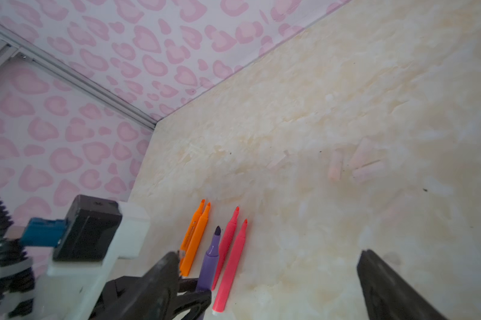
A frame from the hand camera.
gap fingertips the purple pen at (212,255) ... 13.3 cm
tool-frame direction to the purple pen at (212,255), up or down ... Down
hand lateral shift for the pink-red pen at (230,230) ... Left by 5.8 cm
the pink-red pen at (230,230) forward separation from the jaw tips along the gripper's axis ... 17.5 cm
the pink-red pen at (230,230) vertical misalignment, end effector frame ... Down by 17.2 cm
